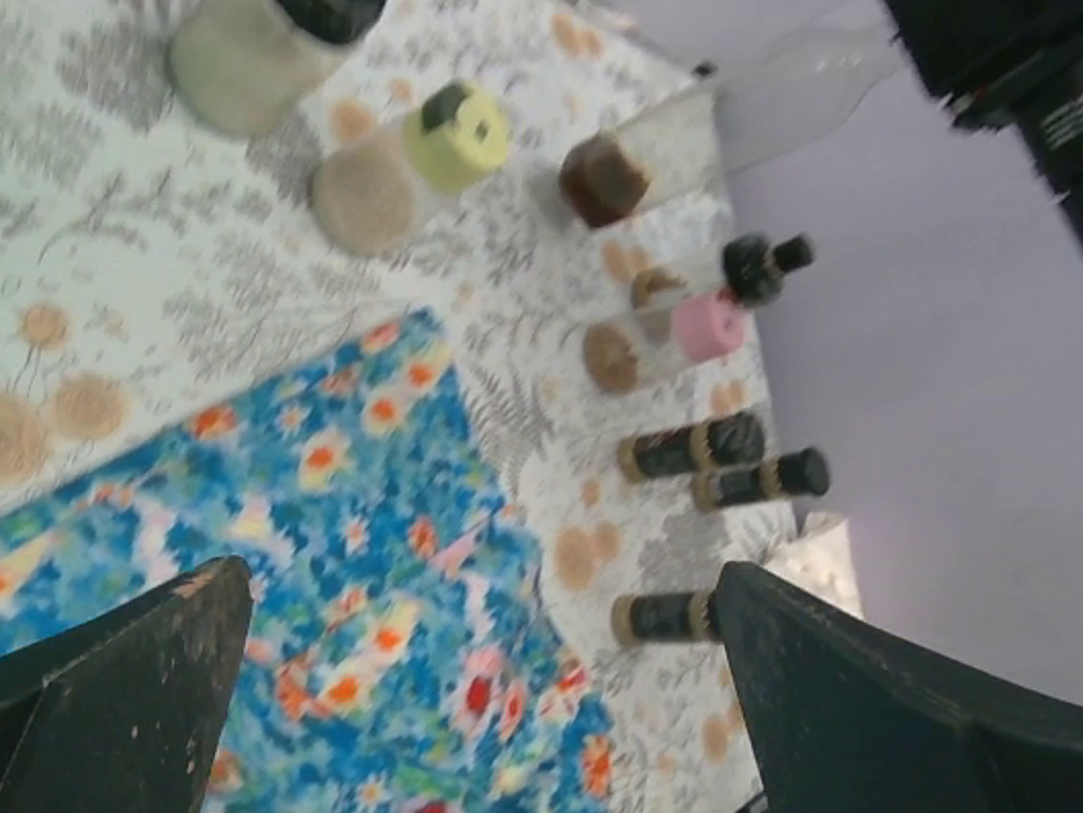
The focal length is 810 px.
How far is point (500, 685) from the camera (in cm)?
47.4
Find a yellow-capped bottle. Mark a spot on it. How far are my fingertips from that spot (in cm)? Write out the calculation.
Where the fingertips would meet: at (482, 577), depth ~ 14.9 cm
Yellow-capped bottle: at (375, 191), depth ~ 42.9 cm
Ahead = object depth - fingertip depth = 42.9 - 14.9 = 28.0 cm
Right of the fingertips ~ -6.0 cm
Down from the fingertips ~ -17.3 cm
Straight-line distance = sqrt(ahead**2 + right**2 + down**2) = sqrt(28.0**2 + (-6.0)**2 + (-17.3)**2) = 33.5 cm
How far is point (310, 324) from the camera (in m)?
0.442
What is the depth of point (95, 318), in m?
0.359
